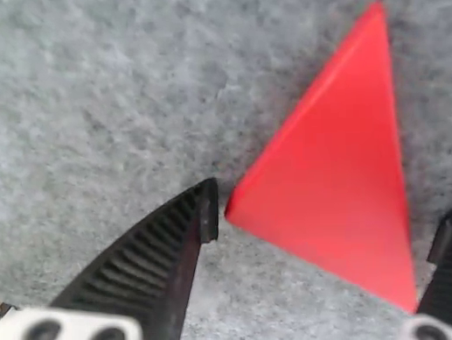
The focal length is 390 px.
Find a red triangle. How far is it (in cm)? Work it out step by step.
Position in the image: (322, 194)
Endpoints: (246, 172), (400, 155)
Size in pixels = √((400 − 246)² + (172 − 155)²) = 155 px
Real size ≈ 4.0 cm
Distance = focal length × real size ÷ size in pixels = 390 × 4.0 ÷ 155 = 10.1 cm
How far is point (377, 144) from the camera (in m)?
0.095
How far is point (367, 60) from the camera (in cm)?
8.4
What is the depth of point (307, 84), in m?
0.097
